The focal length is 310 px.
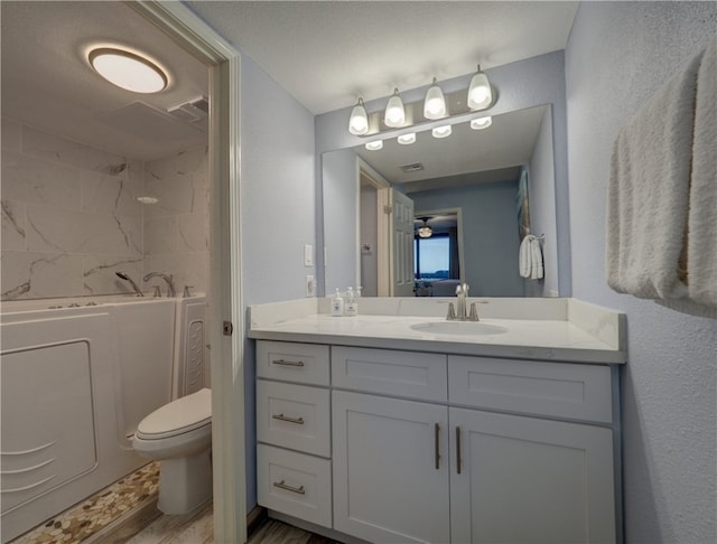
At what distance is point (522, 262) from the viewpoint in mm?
1501

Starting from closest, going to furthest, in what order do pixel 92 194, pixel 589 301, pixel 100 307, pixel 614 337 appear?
pixel 614 337 < pixel 589 301 < pixel 100 307 < pixel 92 194

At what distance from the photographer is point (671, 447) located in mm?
634

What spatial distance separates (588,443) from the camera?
2.85 feet

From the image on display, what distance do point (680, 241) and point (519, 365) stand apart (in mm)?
643

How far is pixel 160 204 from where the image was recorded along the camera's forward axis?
2.55 m

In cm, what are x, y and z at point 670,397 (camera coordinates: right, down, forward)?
(64, 26, 63)

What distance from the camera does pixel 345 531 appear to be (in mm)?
1163

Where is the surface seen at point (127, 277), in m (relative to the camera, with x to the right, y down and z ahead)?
(-1.86, 0.04, 2.51)

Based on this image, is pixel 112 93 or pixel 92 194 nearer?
pixel 112 93

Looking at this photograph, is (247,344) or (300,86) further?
(300,86)

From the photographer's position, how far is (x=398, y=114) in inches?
63.7

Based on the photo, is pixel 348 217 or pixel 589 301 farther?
pixel 348 217

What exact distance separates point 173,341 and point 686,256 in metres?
2.40

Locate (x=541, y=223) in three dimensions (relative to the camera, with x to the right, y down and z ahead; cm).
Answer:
(85, -23, 145)

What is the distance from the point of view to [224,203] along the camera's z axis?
1.26m

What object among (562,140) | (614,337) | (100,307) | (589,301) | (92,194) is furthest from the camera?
(92,194)

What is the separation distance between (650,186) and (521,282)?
3.65 ft

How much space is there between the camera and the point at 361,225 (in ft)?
6.07

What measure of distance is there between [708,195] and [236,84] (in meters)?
1.48

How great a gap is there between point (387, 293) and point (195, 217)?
1.64 metres

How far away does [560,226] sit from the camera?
1.39 meters

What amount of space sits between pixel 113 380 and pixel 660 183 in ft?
7.54
